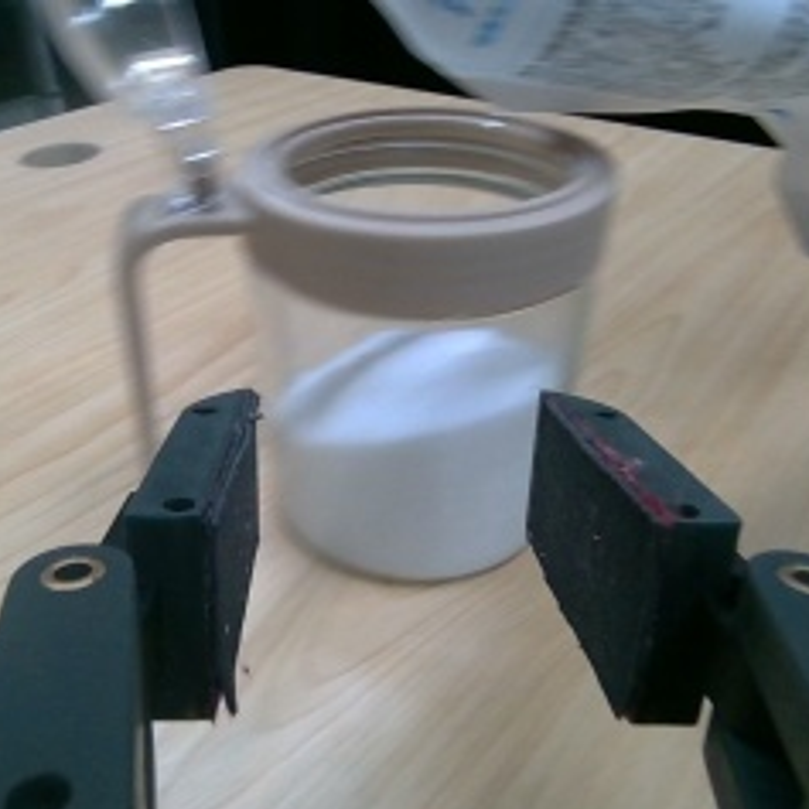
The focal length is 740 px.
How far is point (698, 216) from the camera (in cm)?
35.9
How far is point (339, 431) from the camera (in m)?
0.164
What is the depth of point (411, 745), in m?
0.151
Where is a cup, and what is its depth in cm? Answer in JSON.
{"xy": [418, 216], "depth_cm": 13.0}
